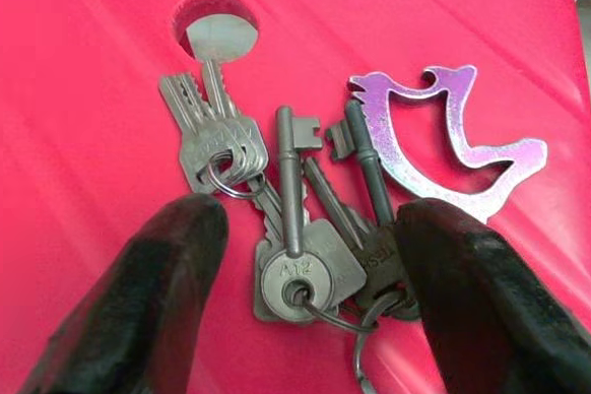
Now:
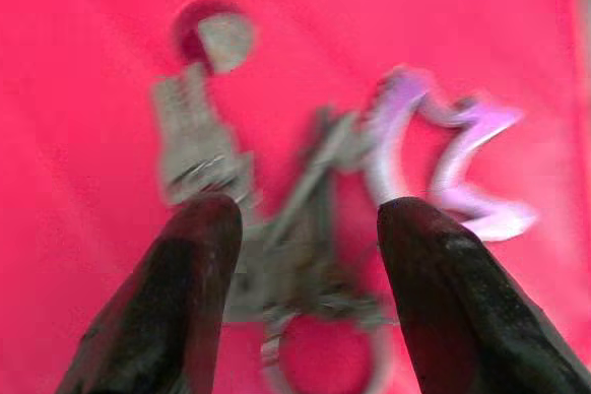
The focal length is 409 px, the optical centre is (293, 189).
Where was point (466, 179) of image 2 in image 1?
moved
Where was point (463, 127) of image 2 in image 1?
moved
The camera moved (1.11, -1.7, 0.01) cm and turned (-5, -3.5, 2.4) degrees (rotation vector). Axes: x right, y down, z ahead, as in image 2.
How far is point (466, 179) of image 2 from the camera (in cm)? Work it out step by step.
Same point in image 1: it moved, so can't triangulate
Estimated depth ≈ 12.3 cm
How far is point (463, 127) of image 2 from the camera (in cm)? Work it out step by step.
Same point in image 1: it moved, so can't triangulate
Estimated depth ≈ 12.5 cm
